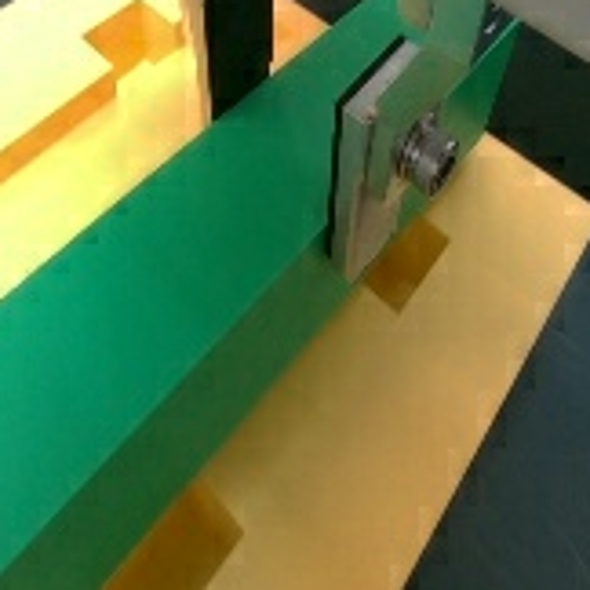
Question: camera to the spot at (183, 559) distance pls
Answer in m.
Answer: Roughly 0.158m.

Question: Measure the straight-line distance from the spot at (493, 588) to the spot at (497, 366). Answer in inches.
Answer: They're about 2.5in apart.

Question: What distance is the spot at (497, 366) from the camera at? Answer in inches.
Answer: About 6.7in from the camera.

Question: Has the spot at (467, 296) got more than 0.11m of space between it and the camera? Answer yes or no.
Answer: yes

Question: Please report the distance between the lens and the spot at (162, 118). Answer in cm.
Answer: It's about 22.5cm away.

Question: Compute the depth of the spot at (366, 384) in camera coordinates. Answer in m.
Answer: About 0.164m.

